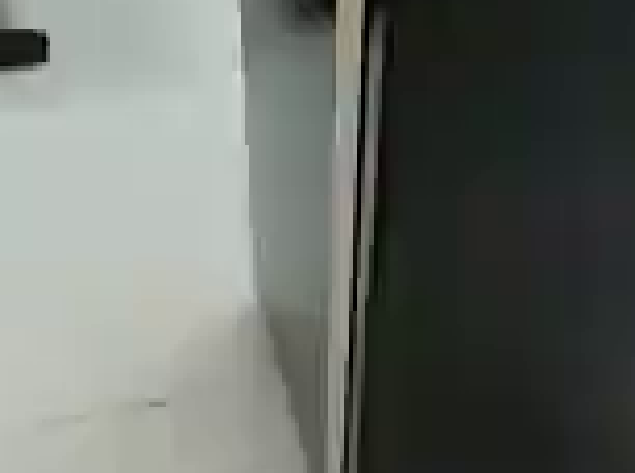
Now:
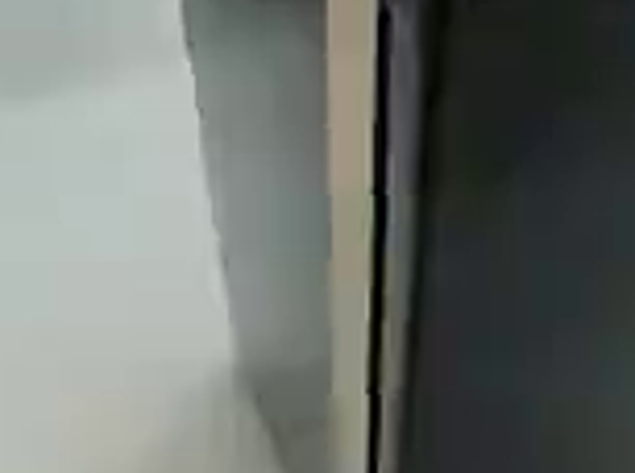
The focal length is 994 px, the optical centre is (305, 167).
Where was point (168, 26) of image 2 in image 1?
[225, 43]
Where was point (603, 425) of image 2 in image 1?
[531, 258]
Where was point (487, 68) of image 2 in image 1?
out of view
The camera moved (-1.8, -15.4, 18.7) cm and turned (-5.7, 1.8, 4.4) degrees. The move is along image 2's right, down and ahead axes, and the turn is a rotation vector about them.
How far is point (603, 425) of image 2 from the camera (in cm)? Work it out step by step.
Same point in image 1: (531, 258)
Lens distortion: small
With the camera's turn undone = (531, 258) rotated by (5.7, -1.8, -4.4) degrees = (500, 142)
Shift in y = 142 - 425 = -283 px
Pixels from centre = 142 - 167 = -25 px
Depth = (focal length * move down - pixels from centre * move ahead) / shift = (994 * (-15.4) - (-25) * 18.7) / (-283) = (-15307.6 - (-467.5)) / (-283) = -14840.1 / (-283) = 52.4 cm
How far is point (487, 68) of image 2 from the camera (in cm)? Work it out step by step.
Same point in image 1: out of view, so can't triangulate
Depth ~ 30.5 cm
